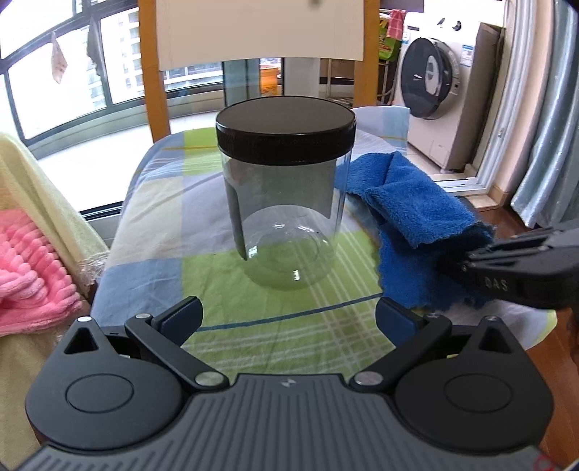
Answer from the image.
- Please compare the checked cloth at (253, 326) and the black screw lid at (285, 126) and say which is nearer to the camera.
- the black screw lid
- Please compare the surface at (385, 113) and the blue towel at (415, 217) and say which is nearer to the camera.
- the blue towel at (415, 217)
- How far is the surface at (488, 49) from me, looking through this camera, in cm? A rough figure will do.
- I'd say 79 cm.
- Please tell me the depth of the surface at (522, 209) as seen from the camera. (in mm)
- I'd say 957 mm.
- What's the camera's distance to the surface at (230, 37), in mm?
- Estimated at 315 mm.
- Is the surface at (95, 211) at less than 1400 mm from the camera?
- Yep.
